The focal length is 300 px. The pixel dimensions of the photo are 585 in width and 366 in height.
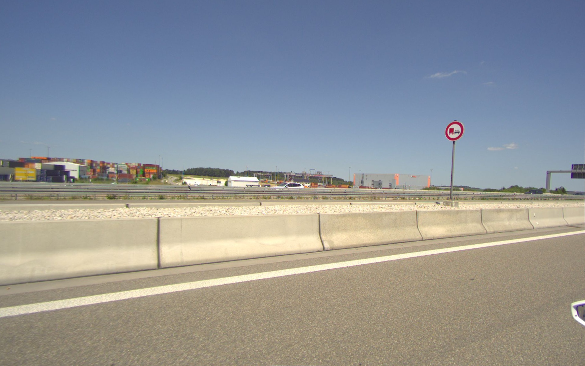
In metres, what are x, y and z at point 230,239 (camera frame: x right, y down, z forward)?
(-1.29, 1.05, 6.03)

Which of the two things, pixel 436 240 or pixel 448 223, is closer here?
pixel 436 240

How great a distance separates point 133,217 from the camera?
5.15 metres

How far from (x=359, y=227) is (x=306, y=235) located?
1.63m

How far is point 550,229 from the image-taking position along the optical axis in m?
11.4

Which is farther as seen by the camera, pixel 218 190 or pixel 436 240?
pixel 218 190

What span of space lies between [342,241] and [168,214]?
13.1 feet

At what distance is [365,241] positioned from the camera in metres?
7.68

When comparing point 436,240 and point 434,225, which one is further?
point 434,225

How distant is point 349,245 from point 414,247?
5.13 ft

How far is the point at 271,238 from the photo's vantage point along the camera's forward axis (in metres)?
6.44

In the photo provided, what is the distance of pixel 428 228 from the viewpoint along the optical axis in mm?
9093

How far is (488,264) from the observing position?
5.87 meters

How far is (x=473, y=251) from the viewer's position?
713 centimetres

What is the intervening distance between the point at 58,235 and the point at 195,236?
205 centimetres

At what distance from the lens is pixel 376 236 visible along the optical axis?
312 inches

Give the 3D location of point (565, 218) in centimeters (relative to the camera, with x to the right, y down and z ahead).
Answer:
(1298, 155, 1435)

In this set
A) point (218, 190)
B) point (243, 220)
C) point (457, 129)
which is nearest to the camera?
point (243, 220)

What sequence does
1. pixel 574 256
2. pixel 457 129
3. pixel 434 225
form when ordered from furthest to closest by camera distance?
pixel 457 129, pixel 434 225, pixel 574 256

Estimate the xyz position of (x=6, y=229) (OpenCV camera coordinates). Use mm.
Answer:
(-4167, 609, 4332)

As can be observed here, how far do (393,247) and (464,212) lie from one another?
181 inches

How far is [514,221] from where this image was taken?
38.6 feet

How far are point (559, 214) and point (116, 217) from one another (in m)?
18.2
